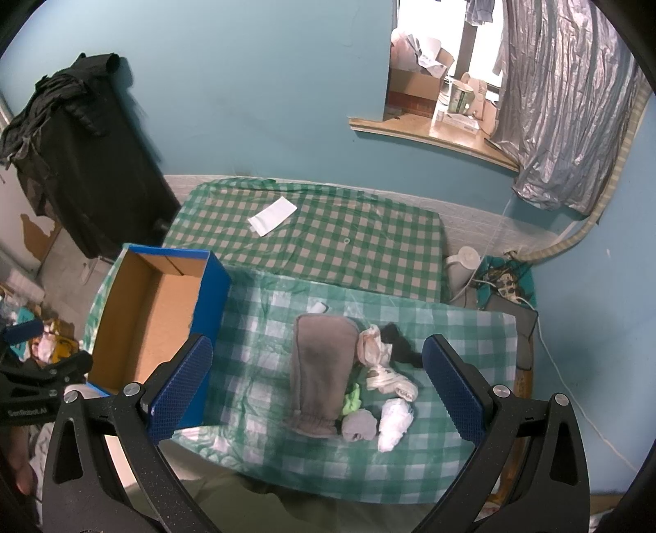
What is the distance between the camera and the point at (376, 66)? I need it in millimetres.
About 544 millimetres
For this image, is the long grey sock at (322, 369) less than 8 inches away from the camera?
No
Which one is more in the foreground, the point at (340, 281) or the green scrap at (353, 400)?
The green scrap at (353, 400)
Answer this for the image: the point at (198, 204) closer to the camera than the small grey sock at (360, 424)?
No
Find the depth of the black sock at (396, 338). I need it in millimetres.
About 404 millimetres
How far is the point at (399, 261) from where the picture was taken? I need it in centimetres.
About 89.6 centimetres
